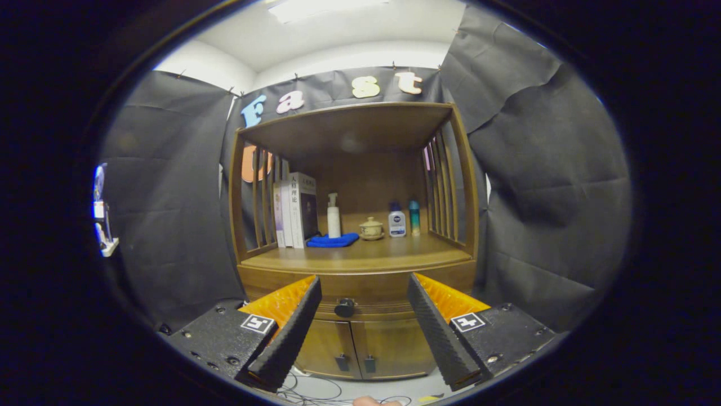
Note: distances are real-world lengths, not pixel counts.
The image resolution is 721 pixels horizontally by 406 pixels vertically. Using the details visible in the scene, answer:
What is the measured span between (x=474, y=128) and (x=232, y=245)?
1.780 m

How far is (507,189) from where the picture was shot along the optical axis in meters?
0.721

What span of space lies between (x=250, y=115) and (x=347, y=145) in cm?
121.1

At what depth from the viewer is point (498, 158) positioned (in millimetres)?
723

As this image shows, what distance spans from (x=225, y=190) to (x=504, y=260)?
173.5cm

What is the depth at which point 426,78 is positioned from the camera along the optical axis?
1053 mm

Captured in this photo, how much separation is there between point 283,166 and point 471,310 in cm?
74.2

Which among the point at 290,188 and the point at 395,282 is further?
the point at 290,188

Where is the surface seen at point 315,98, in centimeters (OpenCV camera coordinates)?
(-37.5, -92.1, 109.6)

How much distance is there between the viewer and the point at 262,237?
1.621ft

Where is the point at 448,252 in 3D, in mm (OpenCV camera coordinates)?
(195, 125, 383)

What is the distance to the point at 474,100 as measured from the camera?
2.525ft

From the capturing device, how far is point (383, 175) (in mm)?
675

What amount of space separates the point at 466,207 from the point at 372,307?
303mm

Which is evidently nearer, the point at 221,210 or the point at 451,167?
the point at 451,167

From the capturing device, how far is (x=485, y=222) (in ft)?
2.913

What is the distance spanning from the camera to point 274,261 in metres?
0.380

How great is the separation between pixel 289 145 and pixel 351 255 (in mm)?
431

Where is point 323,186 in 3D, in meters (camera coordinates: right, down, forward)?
(-0.166, -0.085, 0.691)

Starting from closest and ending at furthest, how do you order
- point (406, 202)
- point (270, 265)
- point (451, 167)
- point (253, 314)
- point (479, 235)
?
point (253, 314)
point (270, 265)
point (451, 167)
point (406, 202)
point (479, 235)

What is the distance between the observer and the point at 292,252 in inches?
18.63

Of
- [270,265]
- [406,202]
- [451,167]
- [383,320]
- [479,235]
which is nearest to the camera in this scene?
[383,320]
